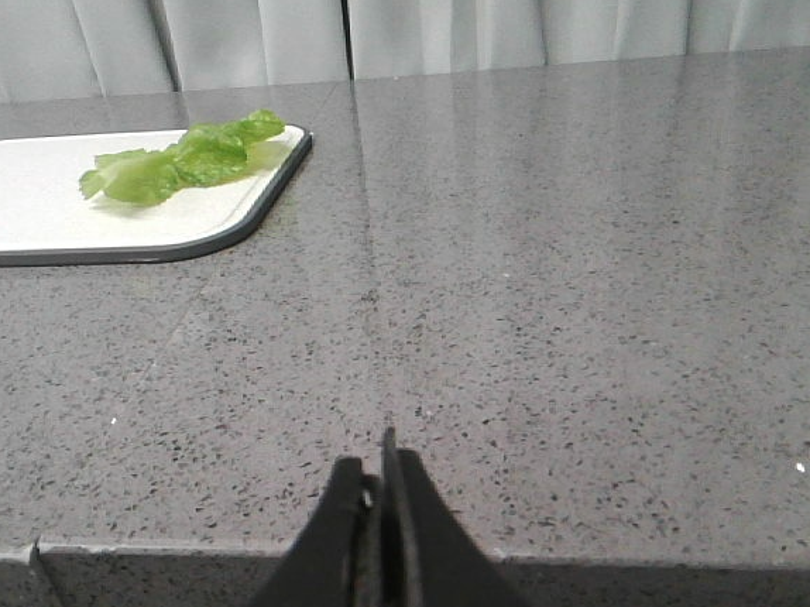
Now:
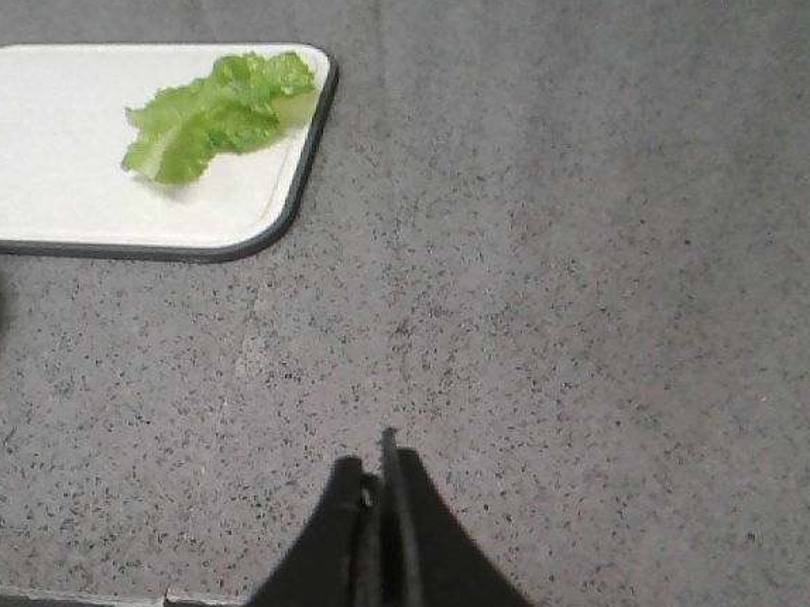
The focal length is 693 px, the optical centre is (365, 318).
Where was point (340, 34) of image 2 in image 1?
[316, 123]
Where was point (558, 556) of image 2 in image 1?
[560, 476]
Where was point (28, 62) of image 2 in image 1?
[12, 149]
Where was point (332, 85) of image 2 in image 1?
[305, 146]
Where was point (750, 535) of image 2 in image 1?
[807, 443]
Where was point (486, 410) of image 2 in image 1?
[462, 353]
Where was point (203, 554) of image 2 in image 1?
[96, 497]
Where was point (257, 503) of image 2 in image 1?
[176, 446]
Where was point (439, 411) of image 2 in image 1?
[407, 357]
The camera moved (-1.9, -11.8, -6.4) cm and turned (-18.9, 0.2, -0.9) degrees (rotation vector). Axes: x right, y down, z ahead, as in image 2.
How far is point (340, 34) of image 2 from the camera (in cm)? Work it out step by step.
In image 1: (316, 123)
Lens distortion: small
With the camera's turn undone = (316, 123) rotated by (18.9, -0.2, 0.9) degrees = (311, -161)
Shift in y = -161 - 34 = -195 px
Pixels from centre = -161 - 318 = -479 px
Depth = (focal length * move down - pixels from centre * move ahead) / shift = (693 * (-11.8) - (-479) * (-6.4)) / (-195) = (-8177.4 - 3065.6) / (-195) = -11243 / (-195) = 57.7 cm
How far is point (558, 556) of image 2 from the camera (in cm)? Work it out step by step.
In image 1: (560, 476)
Lens distortion: small
With the camera's turn undone = (560, 476) rotated by (18.9, -0.2, 0.9) degrees = (553, 247)
Shift in y = 247 - 556 = -309 px
Pixels from centre = 247 - 318 = -71 px
Depth = (focal length * move down - pixels from centre * move ahead) / shift = (693 * (-11.8) - (-71) * (-6.4)) / (-309) = (-8177.4 - 454.4) / (-309) = -8631.8 / (-309) = 27.9 cm
